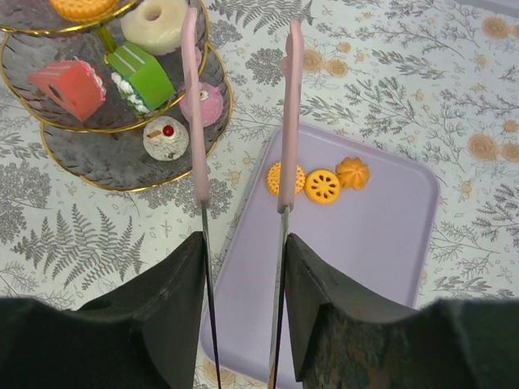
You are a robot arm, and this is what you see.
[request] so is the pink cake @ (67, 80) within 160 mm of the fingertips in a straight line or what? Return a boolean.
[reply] false
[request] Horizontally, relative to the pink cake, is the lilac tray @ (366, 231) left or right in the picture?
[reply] right
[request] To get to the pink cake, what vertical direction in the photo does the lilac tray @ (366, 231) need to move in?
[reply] up
